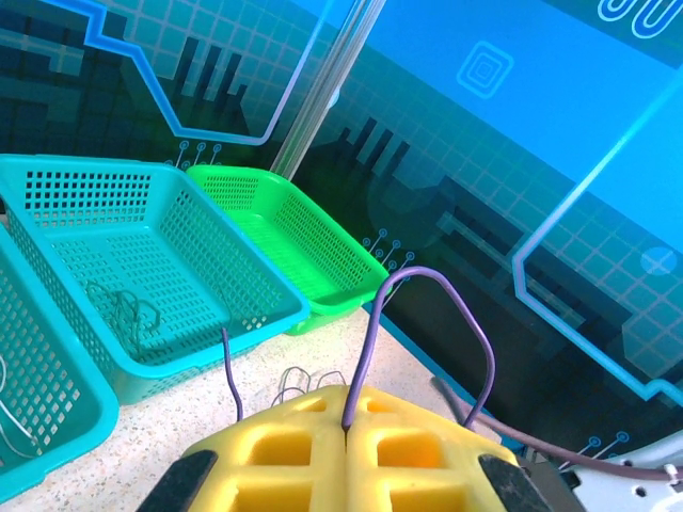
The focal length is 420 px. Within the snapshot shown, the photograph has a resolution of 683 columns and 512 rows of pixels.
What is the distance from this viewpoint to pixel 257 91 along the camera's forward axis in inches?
29.36

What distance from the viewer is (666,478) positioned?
0.891ft

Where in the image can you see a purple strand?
(422, 272)

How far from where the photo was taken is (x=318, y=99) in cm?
84.9

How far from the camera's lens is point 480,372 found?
2.558ft

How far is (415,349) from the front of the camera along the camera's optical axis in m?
0.825

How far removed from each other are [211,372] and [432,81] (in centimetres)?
61.0

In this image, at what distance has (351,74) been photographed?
82.8cm

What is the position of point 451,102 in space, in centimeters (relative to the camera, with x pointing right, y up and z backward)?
(19.6, 27.1, -73.6)

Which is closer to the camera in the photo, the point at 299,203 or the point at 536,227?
the point at 536,227

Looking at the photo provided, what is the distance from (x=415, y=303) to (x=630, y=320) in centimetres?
35.7

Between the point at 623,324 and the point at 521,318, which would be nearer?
the point at 623,324

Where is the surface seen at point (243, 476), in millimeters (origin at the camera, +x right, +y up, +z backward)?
(-14, -31, -58)

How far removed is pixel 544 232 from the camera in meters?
0.690

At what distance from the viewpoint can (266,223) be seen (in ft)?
2.903

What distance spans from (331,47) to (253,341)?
2.025 ft

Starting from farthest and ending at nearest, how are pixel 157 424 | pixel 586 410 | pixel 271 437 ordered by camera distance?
1. pixel 586 410
2. pixel 157 424
3. pixel 271 437

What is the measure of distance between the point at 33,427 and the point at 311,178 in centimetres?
67.9
